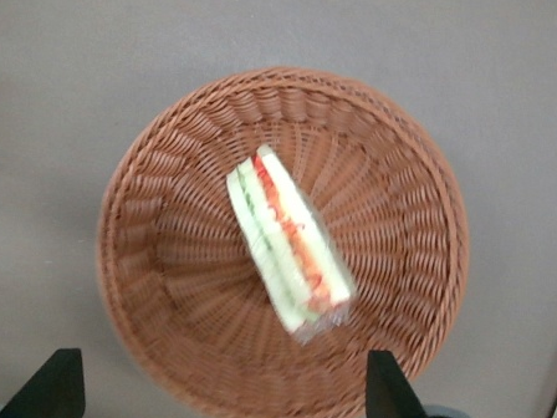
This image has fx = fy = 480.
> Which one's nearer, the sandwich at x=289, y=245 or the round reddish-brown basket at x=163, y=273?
the sandwich
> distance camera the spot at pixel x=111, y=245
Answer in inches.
14.7 in
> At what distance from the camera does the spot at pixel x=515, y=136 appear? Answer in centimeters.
43.1 cm
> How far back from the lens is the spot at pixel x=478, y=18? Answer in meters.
0.417 m
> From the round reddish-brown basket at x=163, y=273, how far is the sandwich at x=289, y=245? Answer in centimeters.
14.3 cm
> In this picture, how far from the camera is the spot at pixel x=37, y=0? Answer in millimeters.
402 mm
